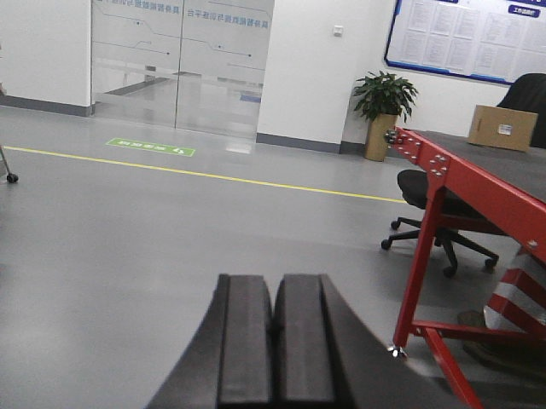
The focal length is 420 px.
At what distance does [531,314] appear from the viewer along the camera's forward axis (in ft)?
4.980

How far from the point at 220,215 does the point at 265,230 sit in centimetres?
31.0

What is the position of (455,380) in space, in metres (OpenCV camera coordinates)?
(0.543, 0.572, 1.281)

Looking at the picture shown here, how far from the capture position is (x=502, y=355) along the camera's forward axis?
5.144 ft

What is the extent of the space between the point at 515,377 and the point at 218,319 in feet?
5.856

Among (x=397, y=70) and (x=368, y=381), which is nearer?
(x=368, y=381)

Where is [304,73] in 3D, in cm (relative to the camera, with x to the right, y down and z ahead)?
(32.0, -123.5, 443.6)

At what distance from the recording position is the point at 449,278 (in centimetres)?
218.6

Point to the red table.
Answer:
[444, 166]

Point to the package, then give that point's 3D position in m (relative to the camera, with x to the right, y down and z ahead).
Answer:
(503, 128), at (0.879, -0.241, 1.634)

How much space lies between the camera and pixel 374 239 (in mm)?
2522

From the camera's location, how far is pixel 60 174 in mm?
2832

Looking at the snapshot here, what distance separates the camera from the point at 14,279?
166.2 cm

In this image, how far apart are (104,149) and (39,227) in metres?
1.527

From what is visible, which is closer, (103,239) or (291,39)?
(103,239)

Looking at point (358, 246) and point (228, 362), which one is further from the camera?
point (358, 246)

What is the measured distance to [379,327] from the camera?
5.586ft

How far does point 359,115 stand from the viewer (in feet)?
15.282

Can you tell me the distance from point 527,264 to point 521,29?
4.026 m
